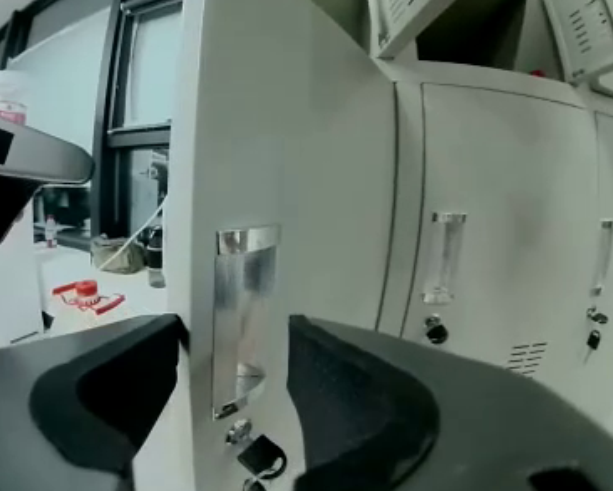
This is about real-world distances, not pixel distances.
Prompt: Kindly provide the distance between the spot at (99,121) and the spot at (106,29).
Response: Best guess: 59.0 centimeters.

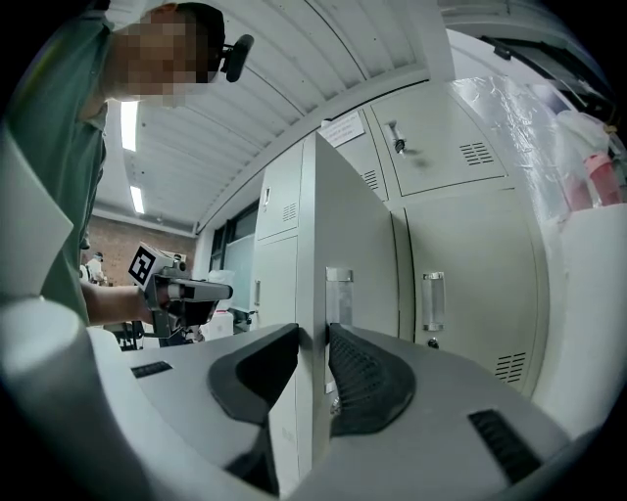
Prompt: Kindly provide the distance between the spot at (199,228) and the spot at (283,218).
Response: Best guess: 443.4 centimeters.

